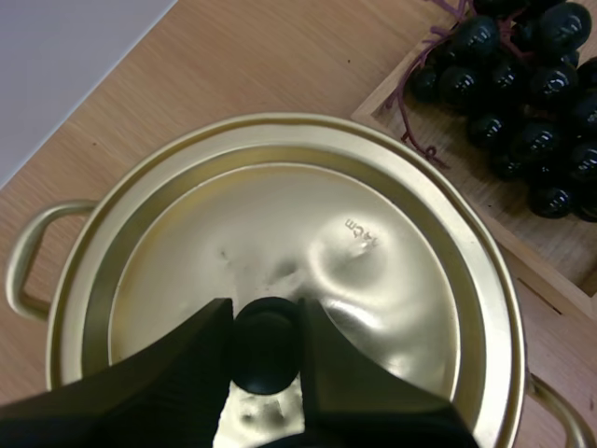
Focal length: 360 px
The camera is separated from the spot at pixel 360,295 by 139 mm.
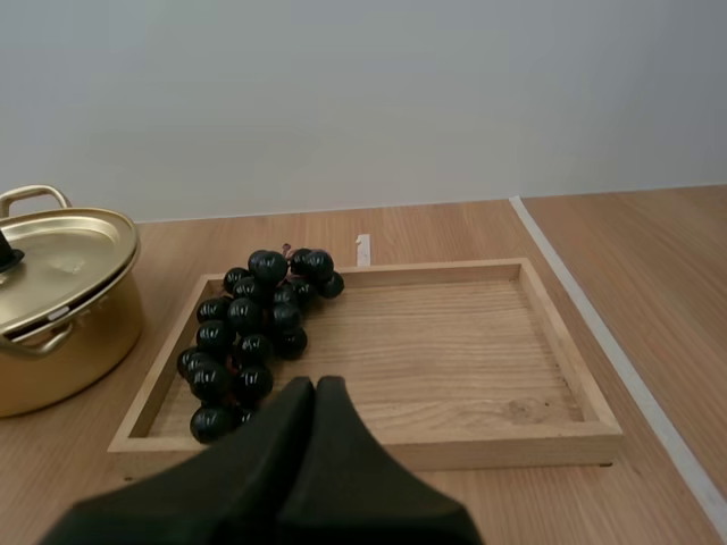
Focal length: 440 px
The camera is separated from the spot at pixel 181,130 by 435 mm.
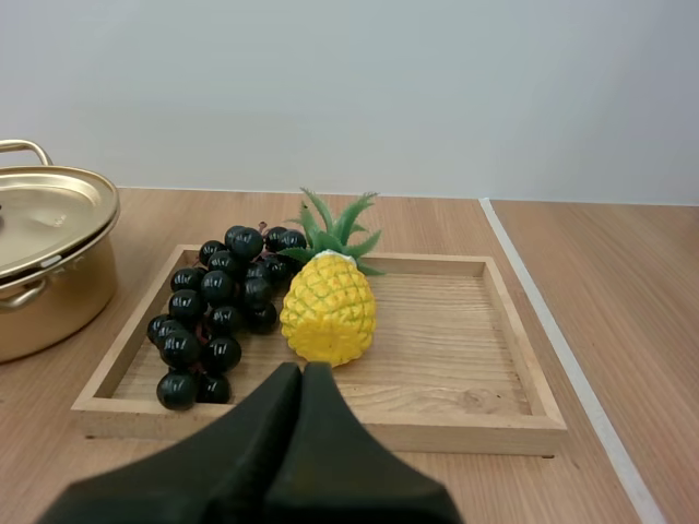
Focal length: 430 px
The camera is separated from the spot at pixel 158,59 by 402 mm.
